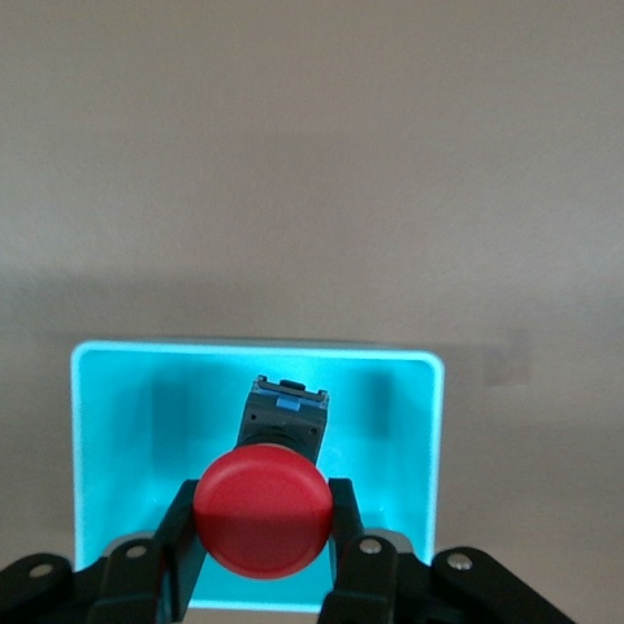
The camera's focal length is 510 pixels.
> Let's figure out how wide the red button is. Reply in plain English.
About 3.8 cm across.
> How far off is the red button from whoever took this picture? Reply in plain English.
Around 13.9 cm.
